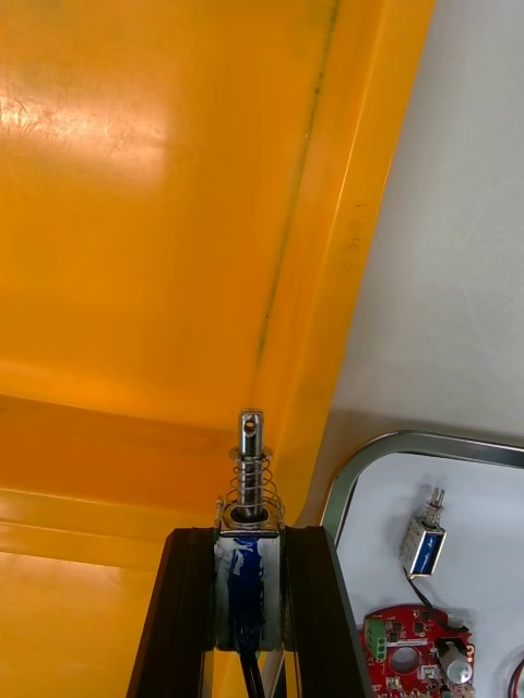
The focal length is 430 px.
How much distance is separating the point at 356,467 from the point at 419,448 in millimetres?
33

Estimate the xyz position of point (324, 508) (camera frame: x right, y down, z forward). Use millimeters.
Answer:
(37, 86, 216)

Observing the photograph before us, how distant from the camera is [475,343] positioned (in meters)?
0.229

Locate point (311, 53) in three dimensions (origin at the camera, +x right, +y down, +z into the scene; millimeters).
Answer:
(27, -126, 188)

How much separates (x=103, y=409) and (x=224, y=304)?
0.279 feet

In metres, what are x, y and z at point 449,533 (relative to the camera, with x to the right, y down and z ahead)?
(0.120, 0.119, 0.257)

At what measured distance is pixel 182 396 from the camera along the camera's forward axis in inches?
8.91

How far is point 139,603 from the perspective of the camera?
258 mm

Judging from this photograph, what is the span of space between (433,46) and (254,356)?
0.543 ft

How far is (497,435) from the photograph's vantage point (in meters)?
0.244

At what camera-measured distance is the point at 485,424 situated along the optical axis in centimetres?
24.2

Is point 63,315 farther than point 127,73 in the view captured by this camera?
Yes

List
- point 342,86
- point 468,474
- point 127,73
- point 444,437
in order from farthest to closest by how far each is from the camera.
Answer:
point 468,474 > point 444,437 > point 127,73 > point 342,86

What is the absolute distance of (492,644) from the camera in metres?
0.282

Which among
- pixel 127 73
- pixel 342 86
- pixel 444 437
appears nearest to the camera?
pixel 342 86

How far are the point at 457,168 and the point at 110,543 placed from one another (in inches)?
9.05

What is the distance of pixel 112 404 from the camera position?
0.225 metres

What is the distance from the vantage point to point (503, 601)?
0.898 feet

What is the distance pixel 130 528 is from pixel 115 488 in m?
0.017

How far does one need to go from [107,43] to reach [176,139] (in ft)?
0.155

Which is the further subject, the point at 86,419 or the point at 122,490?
the point at 86,419

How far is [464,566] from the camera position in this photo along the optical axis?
0.867 ft

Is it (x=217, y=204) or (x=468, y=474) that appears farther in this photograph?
(x=468, y=474)
